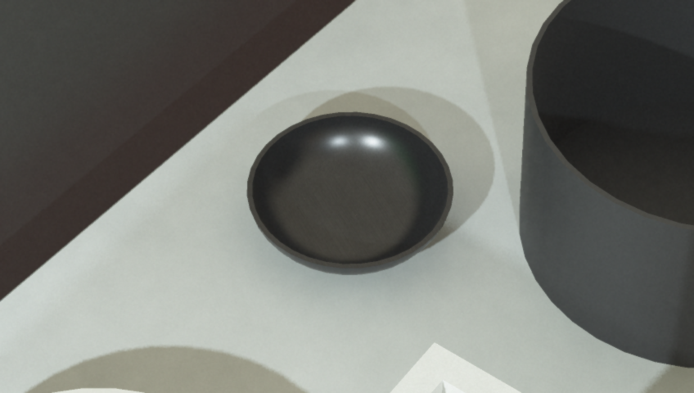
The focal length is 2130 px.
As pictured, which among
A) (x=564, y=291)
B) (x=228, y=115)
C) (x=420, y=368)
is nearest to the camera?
(x=420, y=368)

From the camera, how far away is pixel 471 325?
1.146m

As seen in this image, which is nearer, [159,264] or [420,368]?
[420,368]

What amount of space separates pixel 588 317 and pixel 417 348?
9.2cm

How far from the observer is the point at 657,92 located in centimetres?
124.1

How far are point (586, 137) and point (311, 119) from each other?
16.1cm

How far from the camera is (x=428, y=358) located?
860mm

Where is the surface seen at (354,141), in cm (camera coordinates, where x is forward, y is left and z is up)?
(121.3, -0.4, 3.2)

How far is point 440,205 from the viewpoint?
3.860 feet

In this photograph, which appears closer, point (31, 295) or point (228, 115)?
point (31, 295)

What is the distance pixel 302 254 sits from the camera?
3.827 feet

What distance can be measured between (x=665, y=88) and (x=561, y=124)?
7.1 cm

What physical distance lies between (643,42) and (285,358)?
277 millimetres

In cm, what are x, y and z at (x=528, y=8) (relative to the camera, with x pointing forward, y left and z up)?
(130.4, -11.1, 11.5)

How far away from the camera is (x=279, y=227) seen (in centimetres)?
117.9

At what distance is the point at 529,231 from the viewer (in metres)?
1.152

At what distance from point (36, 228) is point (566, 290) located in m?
0.330

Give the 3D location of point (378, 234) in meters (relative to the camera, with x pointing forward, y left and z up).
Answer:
(1.182, -0.018, -0.021)

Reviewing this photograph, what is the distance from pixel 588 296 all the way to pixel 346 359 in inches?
5.20

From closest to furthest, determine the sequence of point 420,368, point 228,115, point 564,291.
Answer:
1. point 420,368
2. point 564,291
3. point 228,115

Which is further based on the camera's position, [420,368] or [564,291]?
[564,291]

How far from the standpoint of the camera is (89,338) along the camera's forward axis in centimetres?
114.1

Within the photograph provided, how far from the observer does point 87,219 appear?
4.284 ft
